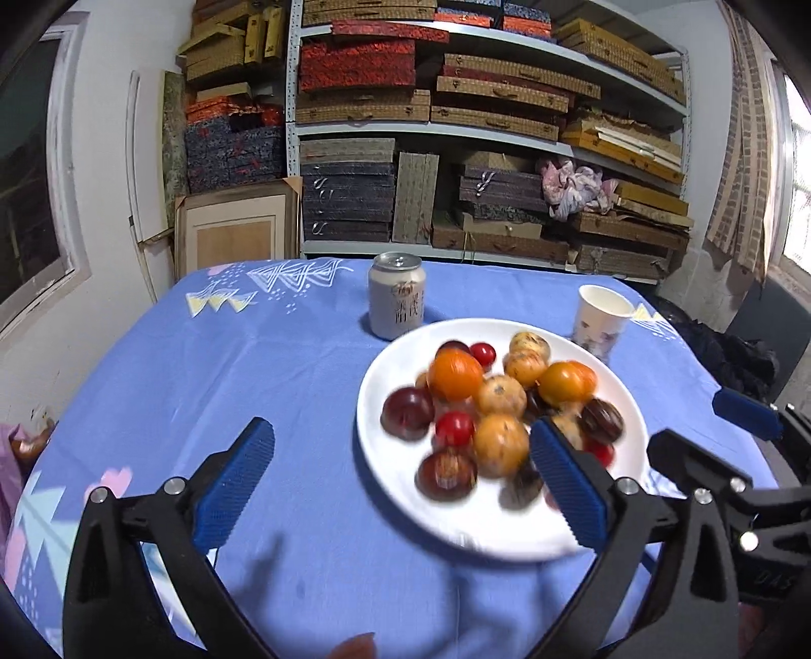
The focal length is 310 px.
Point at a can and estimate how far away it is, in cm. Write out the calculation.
Pixel: (395, 273)
Edge pixels: (369, 296), (424, 296)
Size in pixels = 424 - 369 = 55 px
True size ≈ 6.0 cm
Distance = focal length × true size / size in pixels = 310 × 6.0 / 55 = 33.8 cm
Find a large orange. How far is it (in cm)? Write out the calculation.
Pixel: (454, 374)
Edge pixels: (431, 363), (478, 387)
Size in pixels = √((478 - 431)² + (387 - 363)²) = 53 px
True size ≈ 4.2 cm
Distance = focal length × true size / size in pixels = 310 × 4.2 / 53 = 24.6 cm
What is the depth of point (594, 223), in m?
1.039
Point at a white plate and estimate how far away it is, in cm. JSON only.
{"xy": [533, 534], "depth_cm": 16.5}
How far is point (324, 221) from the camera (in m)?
1.253
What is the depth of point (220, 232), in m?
1.127
